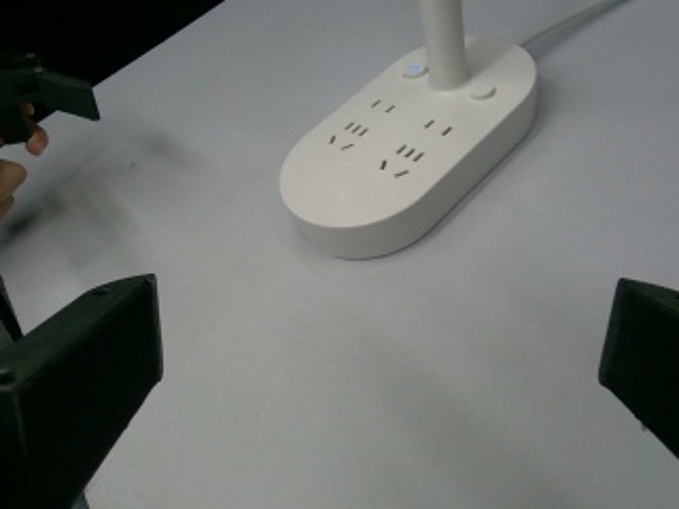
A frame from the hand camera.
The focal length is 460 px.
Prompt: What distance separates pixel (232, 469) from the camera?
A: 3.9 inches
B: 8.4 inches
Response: B: 8.4 inches

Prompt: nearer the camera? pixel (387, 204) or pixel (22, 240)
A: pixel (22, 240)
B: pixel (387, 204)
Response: B: pixel (387, 204)

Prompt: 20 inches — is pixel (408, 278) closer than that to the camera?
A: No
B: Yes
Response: B: Yes

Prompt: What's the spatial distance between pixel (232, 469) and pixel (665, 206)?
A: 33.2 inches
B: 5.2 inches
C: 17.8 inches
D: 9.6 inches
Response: D: 9.6 inches

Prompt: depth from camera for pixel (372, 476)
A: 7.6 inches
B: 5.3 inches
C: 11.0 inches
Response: A: 7.6 inches

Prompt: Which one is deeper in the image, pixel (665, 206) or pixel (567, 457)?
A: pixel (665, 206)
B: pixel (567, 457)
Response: A: pixel (665, 206)

